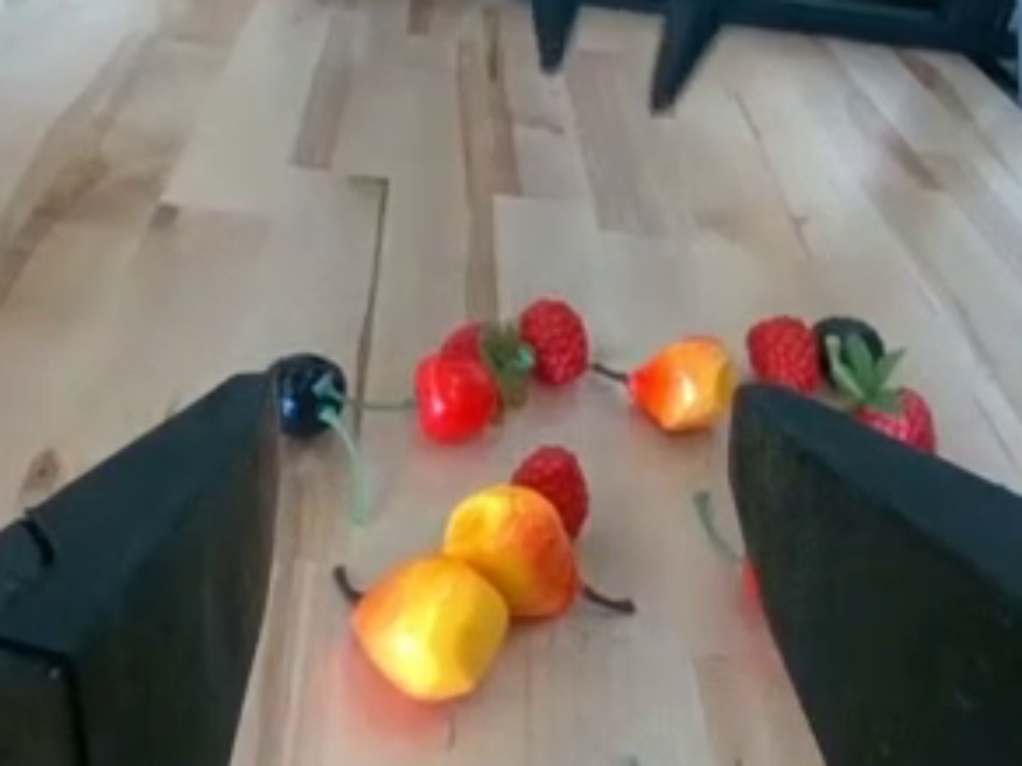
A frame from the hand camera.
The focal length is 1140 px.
Input: Not the length, the width: how wide is the fruit seen at (467, 585)? I need it in cm. Roughly is fine.
Output: approximately 3 centimeters
Input: Let me know the depth of the fruit seen at (467, 585). I need it in cm. Roughly is fine.
Output: approximately 26 centimeters
